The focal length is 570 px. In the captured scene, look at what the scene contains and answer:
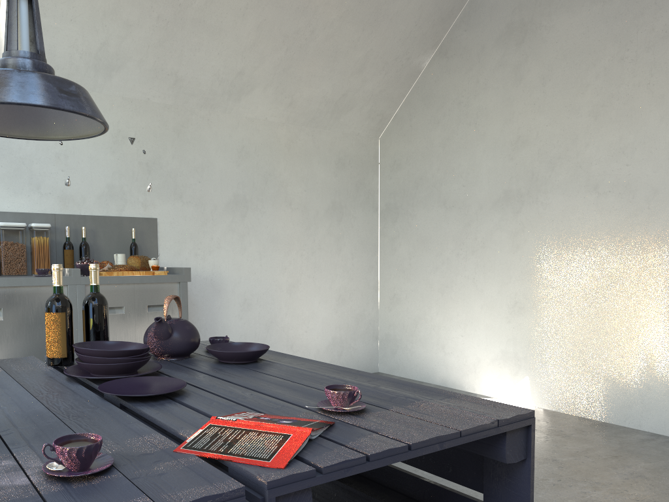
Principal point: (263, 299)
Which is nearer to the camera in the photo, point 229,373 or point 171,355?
point 229,373

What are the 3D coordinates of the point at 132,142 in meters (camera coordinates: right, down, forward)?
(-0.98, -1.18, 4.29)

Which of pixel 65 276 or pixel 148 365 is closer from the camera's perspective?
pixel 148 365

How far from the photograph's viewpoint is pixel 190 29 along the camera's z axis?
4037mm

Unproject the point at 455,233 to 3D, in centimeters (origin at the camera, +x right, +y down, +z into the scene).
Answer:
(169, -59, 501)

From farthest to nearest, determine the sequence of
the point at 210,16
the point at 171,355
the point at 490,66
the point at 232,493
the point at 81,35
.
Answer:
1. the point at 490,66
2. the point at 210,16
3. the point at 81,35
4. the point at 171,355
5. the point at 232,493

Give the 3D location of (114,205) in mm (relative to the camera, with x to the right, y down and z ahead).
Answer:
(-1102, -700, 4249)

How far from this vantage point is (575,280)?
4.17m

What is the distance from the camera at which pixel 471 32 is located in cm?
478

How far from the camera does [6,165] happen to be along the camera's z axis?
3823mm

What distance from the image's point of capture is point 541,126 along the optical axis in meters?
4.32

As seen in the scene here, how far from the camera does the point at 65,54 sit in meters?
3.83

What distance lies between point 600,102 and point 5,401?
167 inches

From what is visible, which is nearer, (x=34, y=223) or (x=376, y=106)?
(x=34, y=223)

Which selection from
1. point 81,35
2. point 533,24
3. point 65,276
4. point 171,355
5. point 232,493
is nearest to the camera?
point 232,493

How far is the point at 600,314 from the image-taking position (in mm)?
4035

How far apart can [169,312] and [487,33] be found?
3.44 meters

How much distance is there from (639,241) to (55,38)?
4066 millimetres

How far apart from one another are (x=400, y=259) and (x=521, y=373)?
5.14ft

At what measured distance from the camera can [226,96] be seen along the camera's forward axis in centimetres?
460

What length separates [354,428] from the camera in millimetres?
1219

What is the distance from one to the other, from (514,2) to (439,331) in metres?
2.73

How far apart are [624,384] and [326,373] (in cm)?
313
